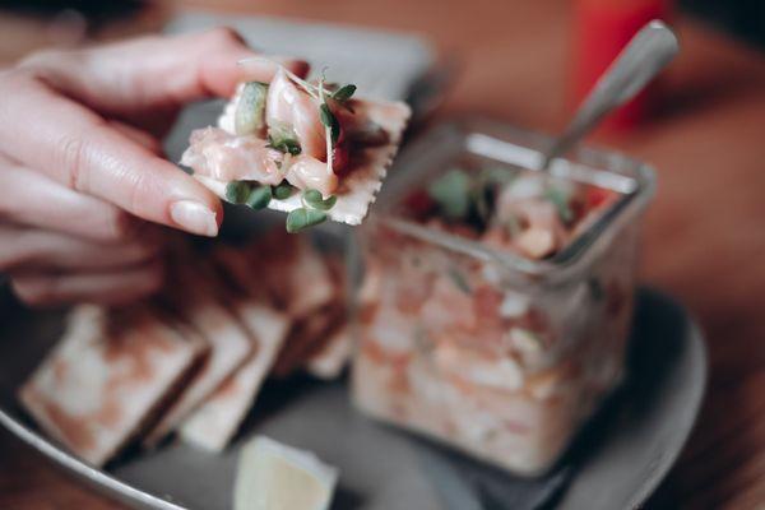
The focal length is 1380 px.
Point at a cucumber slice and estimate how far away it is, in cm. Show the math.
Position in the image: (250, 109)
Endpoints: (245, 134), (256, 82)
Span in the image = √((256 − 245)² + (134 − 82)²) = 53 px
Physical span ≈ 1.3 cm
Distance = focal length × physical span ÷ span in the image = 1380 × 1.3 ÷ 53 = 33.8 cm
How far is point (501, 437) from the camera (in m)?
0.380
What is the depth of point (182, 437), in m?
0.394
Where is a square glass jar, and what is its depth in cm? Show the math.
Position in the image: (495, 306)
Endpoints: (449, 444), (548, 138)
Span in the image = √((548 − 449)² + (444 − 138)²) = 322 px
Physical span ≈ 8.9 cm
Distance = focal length × physical span ÷ span in the image = 1380 × 8.9 ÷ 322 = 38.1 cm
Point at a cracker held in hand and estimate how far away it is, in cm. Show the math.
Position in the image: (298, 149)
Endpoints: (184, 154), (398, 144)
Span in the image = √((398 − 184)² + (154 − 144)²) = 214 px
Physical span ≈ 5.1 cm
Distance = focal length × physical span ÷ span in the image = 1380 × 5.1 ÷ 214 = 32.9 cm
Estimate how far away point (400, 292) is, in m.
0.382
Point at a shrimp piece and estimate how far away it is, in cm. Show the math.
Position in the image: (232, 157)
Endpoints: (188, 148), (281, 171)
Span in the image = √((281 − 188)² + (171 − 148)²) = 96 px
Physical span ≈ 2.3 cm
Distance = focal length × physical span ÷ span in the image = 1380 × 2.3 ÷ 96 = 33.1 cm
